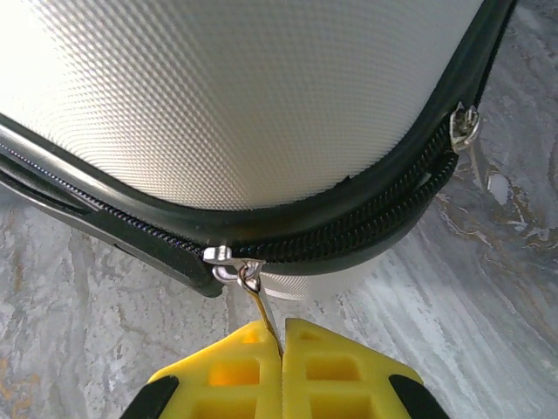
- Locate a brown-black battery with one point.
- Not visible.
